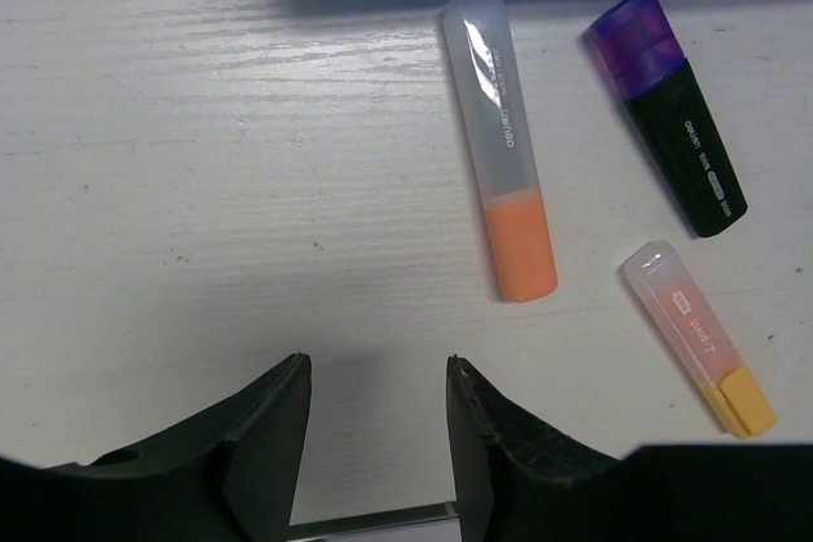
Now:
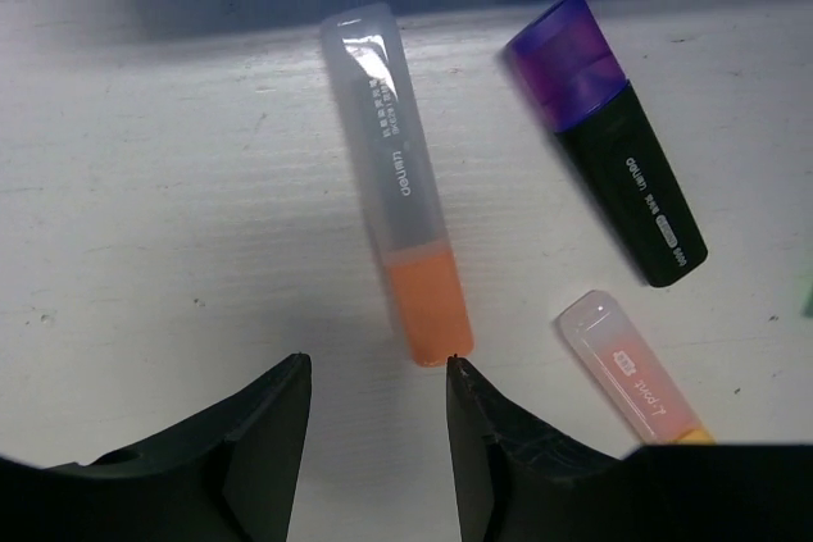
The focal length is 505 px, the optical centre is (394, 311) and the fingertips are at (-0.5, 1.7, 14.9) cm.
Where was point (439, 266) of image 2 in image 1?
[531, 211]
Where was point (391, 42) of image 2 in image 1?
[501, 22]
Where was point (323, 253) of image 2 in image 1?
[429, 203]
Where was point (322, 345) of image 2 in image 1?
[420, 289]
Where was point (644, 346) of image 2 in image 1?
[697, 289]
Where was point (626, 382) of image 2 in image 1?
[682, 321]
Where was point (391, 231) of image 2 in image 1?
[492, 179]
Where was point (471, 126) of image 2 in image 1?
[554, 96]
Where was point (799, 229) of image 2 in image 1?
out of view
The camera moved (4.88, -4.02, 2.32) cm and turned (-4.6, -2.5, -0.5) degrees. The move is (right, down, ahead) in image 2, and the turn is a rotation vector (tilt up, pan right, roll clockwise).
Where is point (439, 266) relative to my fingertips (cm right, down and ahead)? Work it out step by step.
Match in image 1: (531, 211)
Lens distortion: small
With the camera's turn undone = (531, 211) rotated by (4.6, 2.5, 0.5) degrees = (559, 168)
Parallax in x = 559 − 439 = 120 px
Pixels from centre = 559 − 394 = 165 px
Depth = (focal length × move right − pixels from centre × move ahead) / parallax = (505 × 4.88 − 165 × 2.32) / 120 = (2464.4 − 382.8) / 120 = 2081.6 / 120 = 17.3 cm
Right of the camera = (x − centre x) × depth / focal length = (439 − 394) × 17.3 / 505 = 1.5 cm
Down from the camera = (y − centre y) × depth / focal length = (266 − 311) × 17.3 / 505 = -1.5 cm
From the fingertips = (right, down, depth) − fingertips = (1.5, -1.5, 17.3) − (-0.5, 1.7, 14.9) = (2.0, -3.2, 2.4) cm
If I closed now, would that point be between the fingertips? no
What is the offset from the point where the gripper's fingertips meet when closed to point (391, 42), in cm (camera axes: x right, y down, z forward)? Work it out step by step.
Match in image 1: (501, 22)
Lens distortion: small
With the camera's turn undone = (501, 22) rotated by (4.6, 2.5, 0.5) degrees = (533, -37)
Parallax in x = 533 − 391 = 142 px
Pixels from centre = 533 − 394 = 139 px
Depth = (focal length × move right − pixels from centre × move ahead) / parallax = (505 × 4.88 − 139 × 2.32) / 142 = (2464.4 − 322.48) / 142 = 2141.92 / 142 = 15.1 cm
Right of the camera = (x − centre x) × depth / focal length = (391 − 394) × 15.1 / 505 = -0.1 cm
Down from the camera = (y − centre y) × depth / focal length = (42 − 311) × 15.1 / 505 = -8.0 cm
From the fingertips = (right, down, depth) − fingertips = (-0.1, -8.0, 15.1) − (-0.5, 1.7, 14.9) = (0.4, -9.7, 0.2) cm
If I closed now, would that point be between the fingertips? no
